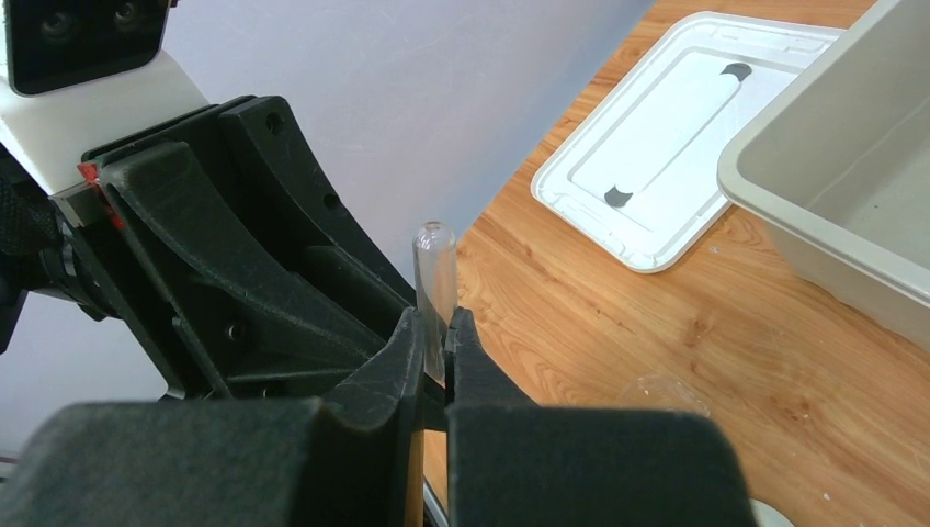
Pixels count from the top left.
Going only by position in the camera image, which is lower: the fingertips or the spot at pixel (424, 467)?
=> The spot at pixel (424, 467).
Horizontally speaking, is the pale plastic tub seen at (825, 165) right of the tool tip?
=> Yes.
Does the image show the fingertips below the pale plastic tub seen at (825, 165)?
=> Yes.
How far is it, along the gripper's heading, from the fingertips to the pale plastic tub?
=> Roughly 19.0 cm.
